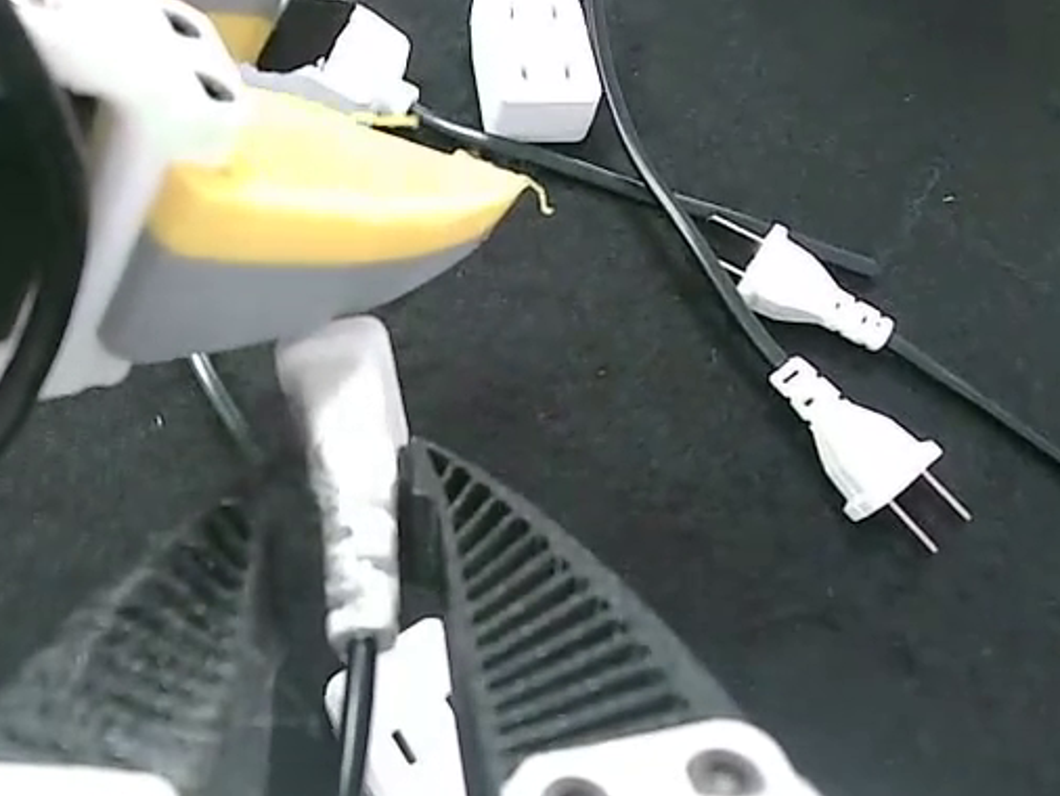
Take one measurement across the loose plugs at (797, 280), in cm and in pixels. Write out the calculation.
Physical span ~ 1.9 cm
Opposite edges: (766, 317), (815, 260)
Span in the image = sqrt((815 - 766)**2 + (317 - 260)**2) = 75 px
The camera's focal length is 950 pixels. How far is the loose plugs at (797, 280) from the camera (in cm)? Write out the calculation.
Distance from the camera = focal length * physical span / span in the image = 950 * 1.9 / 75 = 24.1 cm
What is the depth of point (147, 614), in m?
0.094
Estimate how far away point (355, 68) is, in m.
0.245
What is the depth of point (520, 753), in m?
0.080
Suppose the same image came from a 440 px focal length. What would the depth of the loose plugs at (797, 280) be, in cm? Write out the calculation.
Distance from the camera = focal length * physical span / span in the image = 440 * 1.9 / 75 = 11.1 cm
